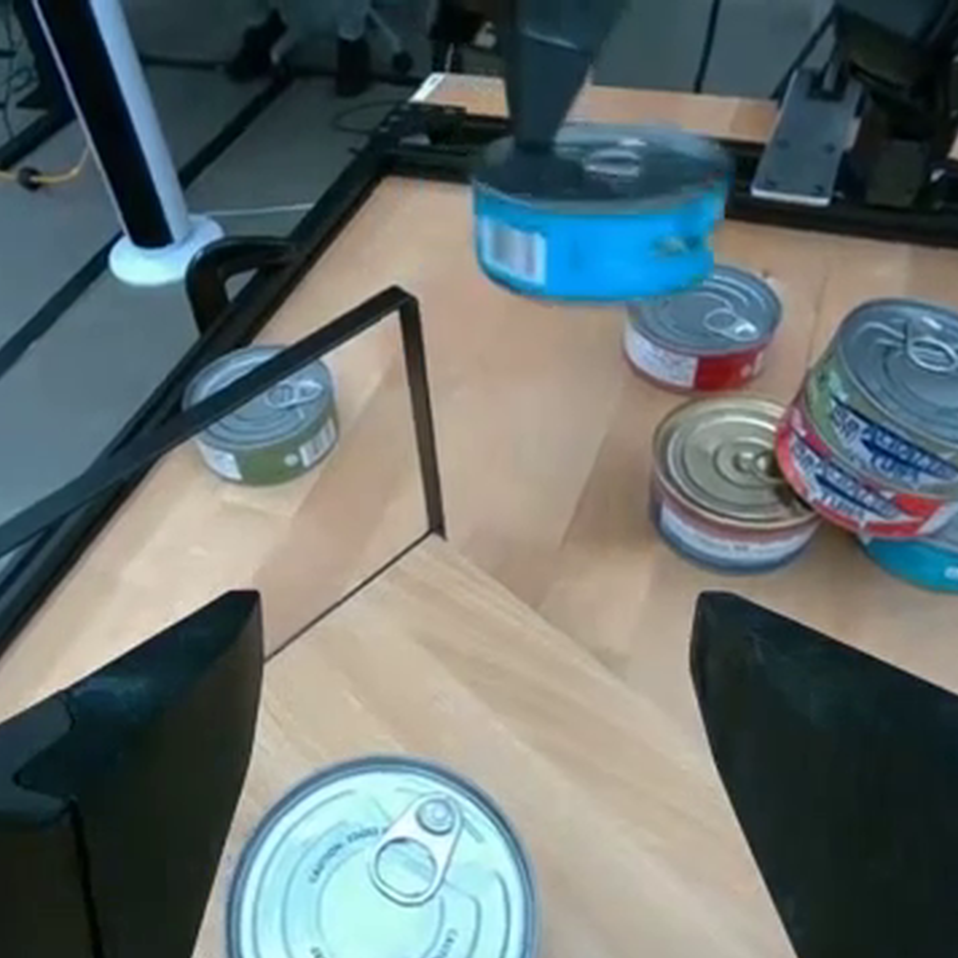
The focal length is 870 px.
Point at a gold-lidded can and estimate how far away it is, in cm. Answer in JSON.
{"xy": [736, 521], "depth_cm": 39.2}
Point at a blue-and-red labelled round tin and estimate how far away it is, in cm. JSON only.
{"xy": [599, 210], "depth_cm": 26.5}
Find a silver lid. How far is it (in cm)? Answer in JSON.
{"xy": [945, 377], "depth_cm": 35.5}
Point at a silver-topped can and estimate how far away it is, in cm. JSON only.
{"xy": [269, 441], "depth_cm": 47.2}
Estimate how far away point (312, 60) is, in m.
3.123
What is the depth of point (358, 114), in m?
2.837
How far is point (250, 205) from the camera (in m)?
2.535
